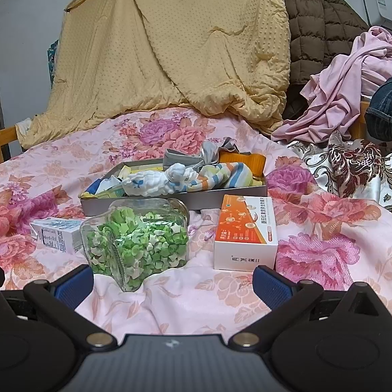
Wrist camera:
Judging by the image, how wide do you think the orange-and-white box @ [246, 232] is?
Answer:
0.074 meters
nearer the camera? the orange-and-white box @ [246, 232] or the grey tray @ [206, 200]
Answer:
the orange-and-white box
